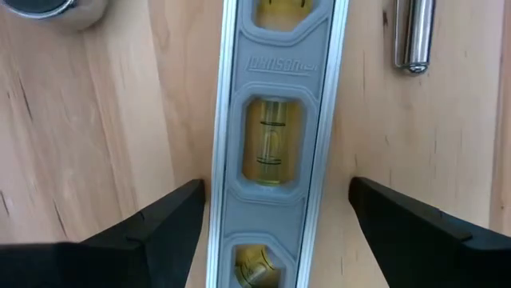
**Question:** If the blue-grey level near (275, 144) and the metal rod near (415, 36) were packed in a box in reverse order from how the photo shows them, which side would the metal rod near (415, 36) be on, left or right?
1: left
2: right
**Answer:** 1

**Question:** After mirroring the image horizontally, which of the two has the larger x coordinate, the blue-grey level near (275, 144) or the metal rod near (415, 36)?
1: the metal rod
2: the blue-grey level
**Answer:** 2

